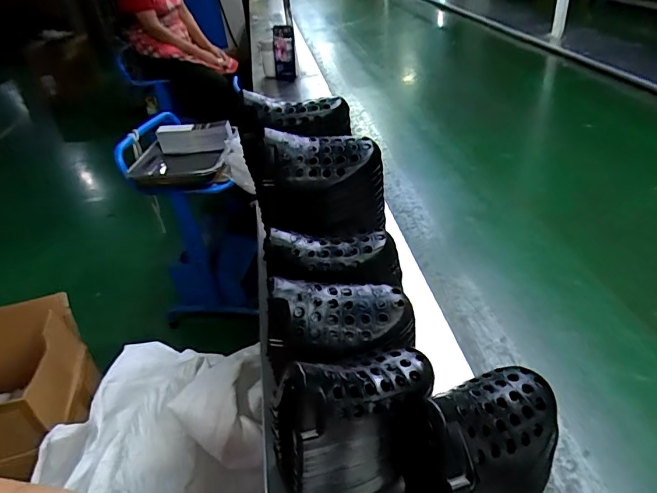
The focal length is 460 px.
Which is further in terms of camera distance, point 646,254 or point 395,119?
point 395,119

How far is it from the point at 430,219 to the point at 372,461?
1.644 feet

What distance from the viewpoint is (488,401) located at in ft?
1.24

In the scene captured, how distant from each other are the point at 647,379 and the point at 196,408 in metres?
0.56

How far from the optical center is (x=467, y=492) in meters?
0.34

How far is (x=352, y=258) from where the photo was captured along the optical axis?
0.50 meters

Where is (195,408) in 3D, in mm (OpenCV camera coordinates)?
(-183, 223, 628)

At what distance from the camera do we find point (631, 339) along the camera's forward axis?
56.5cm

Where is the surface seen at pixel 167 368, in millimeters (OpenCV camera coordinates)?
(-291, 220, 827)

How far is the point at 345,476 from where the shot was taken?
38.6 centimetres

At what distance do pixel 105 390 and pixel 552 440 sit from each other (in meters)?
0.69

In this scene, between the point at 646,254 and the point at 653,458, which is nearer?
the point at 653,458

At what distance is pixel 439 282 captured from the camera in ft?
2.20

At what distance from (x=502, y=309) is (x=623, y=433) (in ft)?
0.63

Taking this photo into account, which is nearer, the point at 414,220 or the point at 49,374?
the point at 414,220

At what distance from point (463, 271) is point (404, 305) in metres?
0.26

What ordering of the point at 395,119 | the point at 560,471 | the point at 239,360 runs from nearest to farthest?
the point at 560,471 < the point at 239,360 < the point at 395,119

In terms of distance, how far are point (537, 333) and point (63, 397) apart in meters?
0.95

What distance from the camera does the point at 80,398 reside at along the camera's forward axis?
1.02 metres

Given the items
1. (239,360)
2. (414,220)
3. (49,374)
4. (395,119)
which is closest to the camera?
(239,360)

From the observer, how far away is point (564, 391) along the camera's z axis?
510 millimetres

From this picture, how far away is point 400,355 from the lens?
1.333 feet

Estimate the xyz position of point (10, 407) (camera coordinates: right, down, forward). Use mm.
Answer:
(-581, 293, 837)
